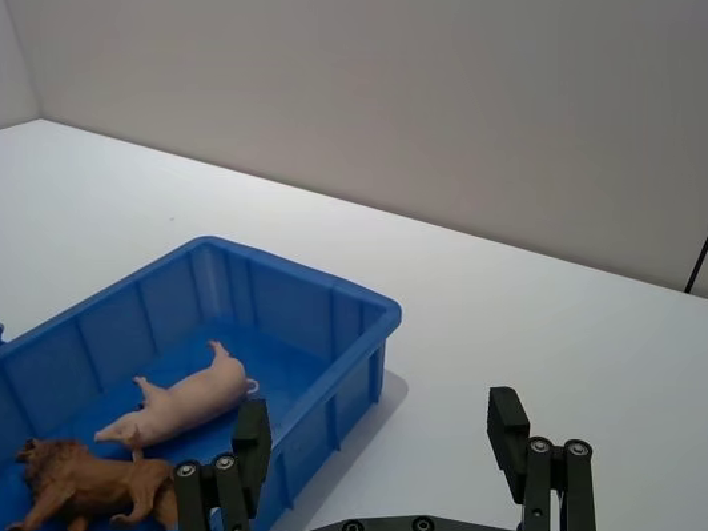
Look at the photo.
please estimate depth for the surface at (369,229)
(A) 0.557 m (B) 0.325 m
(A)
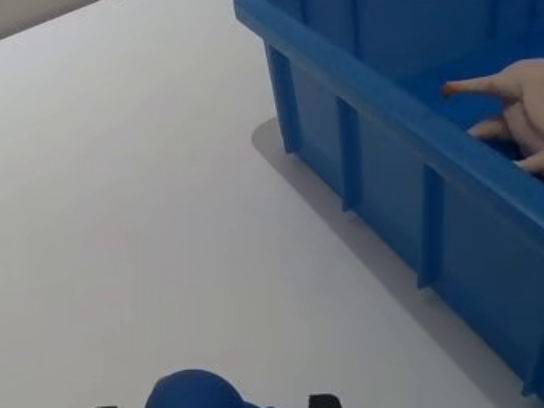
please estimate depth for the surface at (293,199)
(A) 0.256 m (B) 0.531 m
(A)
